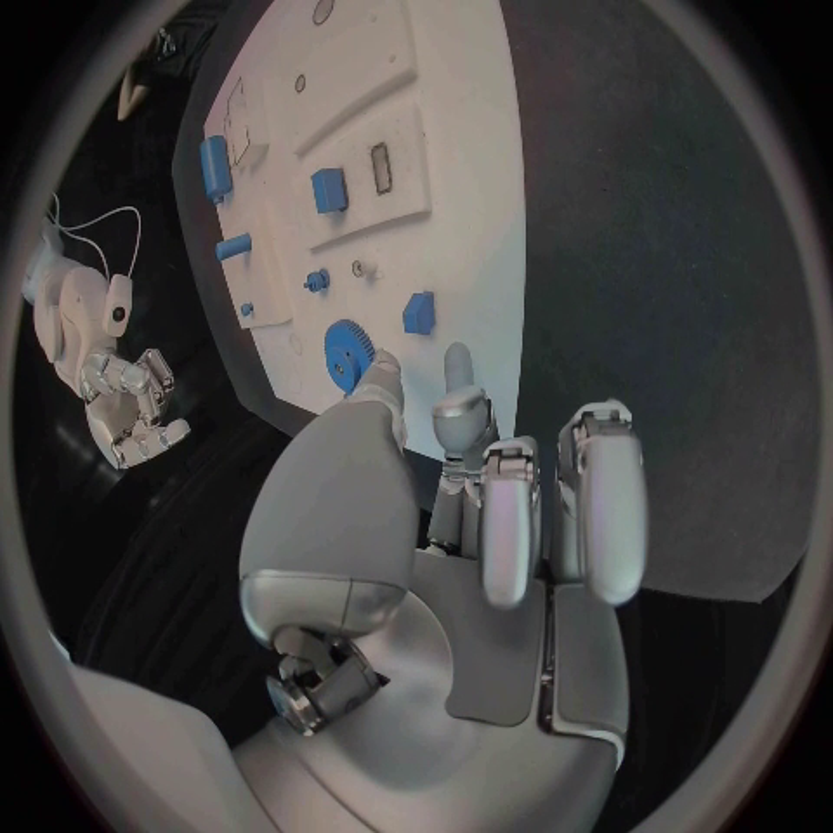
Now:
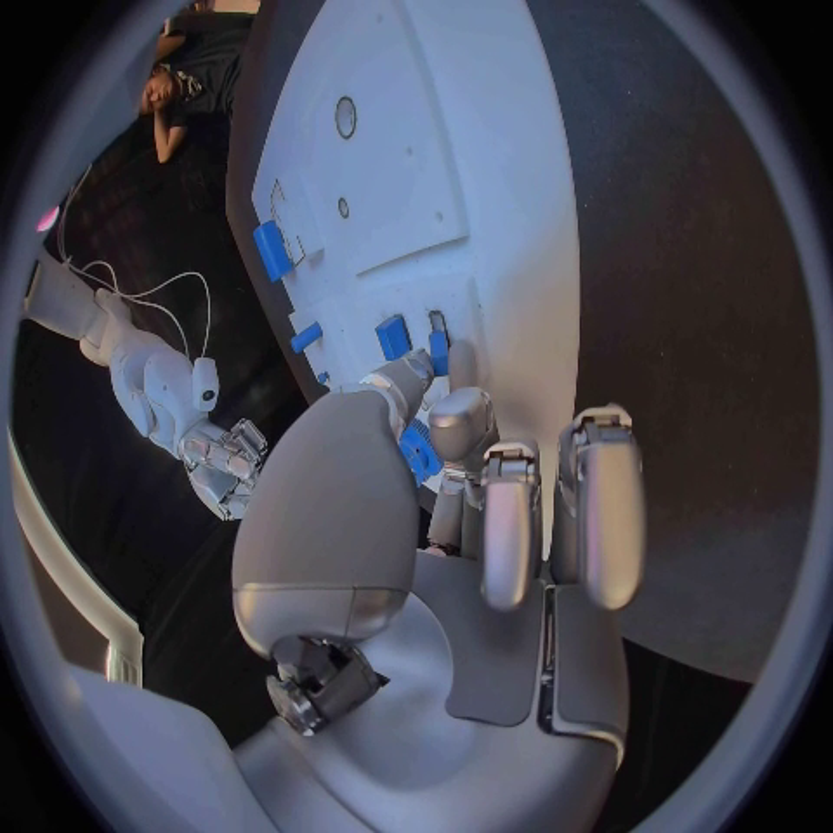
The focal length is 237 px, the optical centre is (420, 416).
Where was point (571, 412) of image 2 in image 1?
[527, 229]
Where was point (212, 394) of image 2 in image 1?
[123, 314]
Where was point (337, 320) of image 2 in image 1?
[269, 224]
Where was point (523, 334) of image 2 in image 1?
[469, 150]
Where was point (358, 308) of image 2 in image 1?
[294, 192]
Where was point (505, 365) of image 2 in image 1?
[451, 192]
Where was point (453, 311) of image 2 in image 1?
[398, 141]
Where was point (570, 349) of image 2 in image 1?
[518, 156]
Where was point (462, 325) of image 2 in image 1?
[406, 153]
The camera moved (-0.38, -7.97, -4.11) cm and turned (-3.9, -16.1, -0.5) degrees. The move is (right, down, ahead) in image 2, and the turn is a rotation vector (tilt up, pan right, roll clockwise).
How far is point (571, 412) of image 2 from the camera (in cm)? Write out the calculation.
Same point in image 1: (527, 229)
Lens distortion: too large to triangulate
Depth by eye: about 11.6 cm
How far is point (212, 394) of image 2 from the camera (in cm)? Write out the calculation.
Same point in image 1: (123, 314)
Lens distortion: too large to triangulate
Depth by eye: about 24.3 cm
